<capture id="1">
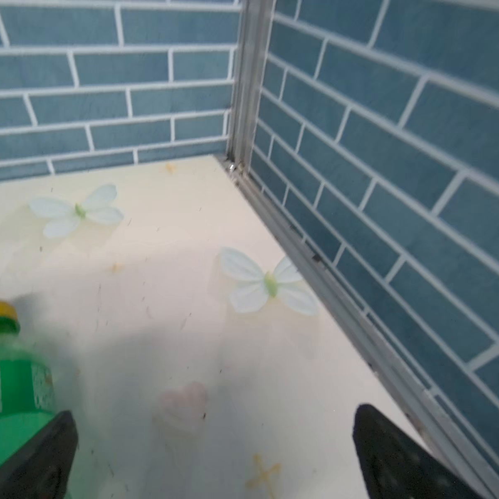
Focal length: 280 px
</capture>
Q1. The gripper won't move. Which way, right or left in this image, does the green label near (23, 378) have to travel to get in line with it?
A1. Right

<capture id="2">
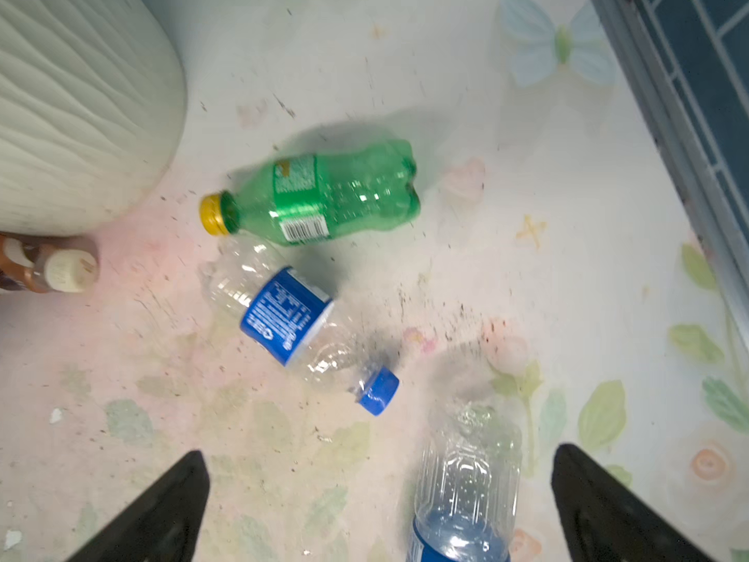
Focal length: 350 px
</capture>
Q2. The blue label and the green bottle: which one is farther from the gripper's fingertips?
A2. The green bottle

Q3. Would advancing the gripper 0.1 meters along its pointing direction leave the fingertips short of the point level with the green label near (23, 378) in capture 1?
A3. No

